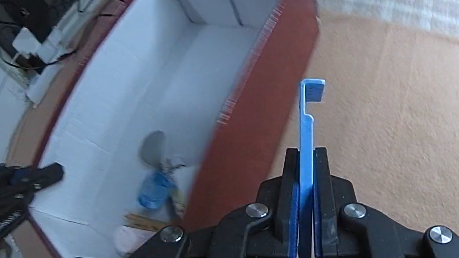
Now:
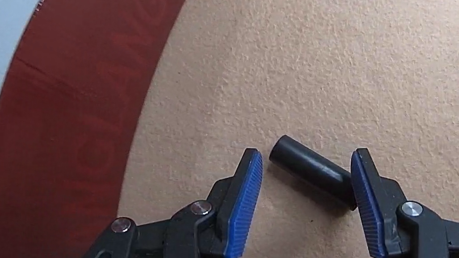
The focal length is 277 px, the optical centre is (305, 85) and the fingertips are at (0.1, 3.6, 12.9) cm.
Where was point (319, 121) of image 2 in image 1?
[406, 205]
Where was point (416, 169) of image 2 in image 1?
out of view
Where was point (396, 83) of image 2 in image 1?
[457, 178]
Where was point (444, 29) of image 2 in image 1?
out of view
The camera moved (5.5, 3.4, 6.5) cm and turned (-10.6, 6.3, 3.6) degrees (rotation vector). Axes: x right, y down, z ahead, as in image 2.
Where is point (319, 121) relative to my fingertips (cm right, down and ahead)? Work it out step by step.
In image 1: (406, 205)
Lens distortion: too large to triangulate
Depth by eye ~ 15.3 cm
Right of the camera = (x - centre x) * depth / focal length = (319 - 305) * 15.3 / 277 = 0.8 cm
Down from the camera = (y - centre y) * depth / focal length = (121 - 85) * 15.3 / 277 = 2.0 cm
From the fingertips = (right, down, depth) - fingertips = (0.8, 2.0, 15.3) - (0.1, 3.6, 12.9) = (0.7, -1.6, 2.4) cm
Would the fingertips close on that exact spot? no
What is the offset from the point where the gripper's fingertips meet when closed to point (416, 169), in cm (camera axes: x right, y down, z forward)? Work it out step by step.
In image 1: out of view, so can't triangulate
Depth by eye ~ 13.9 cm
Right of the camera ~ 6.1 cm
Down from the camera ~ 4.7 cm
From the fingertips = (right, down, depth) - fingertips = (6.1, 4.7, 13.9) - (0.1, 3.6, 12.9) = (6.0, 1.1, 1.0) cm
Would the fingertips close on that exact spot? no
